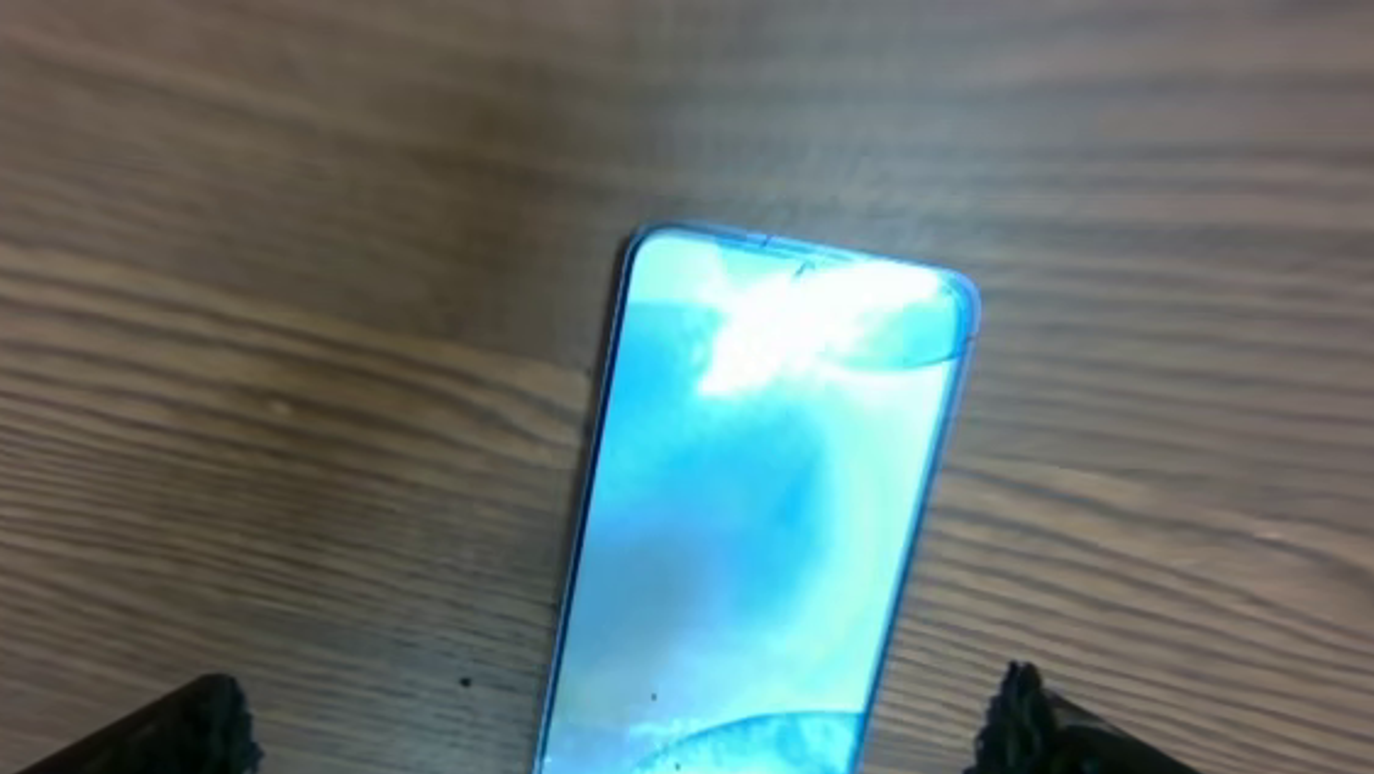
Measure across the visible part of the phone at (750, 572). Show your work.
Physical size ≈ 7.4 cm
Endpoints: (575, 539), (896, 600)
Size in the image = √((896 - 575)² + (600 - 539)²) = 327 px
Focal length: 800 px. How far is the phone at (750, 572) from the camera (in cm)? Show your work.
Distance from the camera = focal length · physical size / size in the image = 800 · 7.4 / 327 = 18.1 cm
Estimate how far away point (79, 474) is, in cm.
18.3
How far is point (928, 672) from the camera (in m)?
0.19
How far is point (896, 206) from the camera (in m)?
0.17
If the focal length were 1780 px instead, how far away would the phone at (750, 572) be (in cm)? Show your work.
Distance from the camera = focal length · physical size / size in the image = 1780 · 7.4 / 327 = 40.3 cm
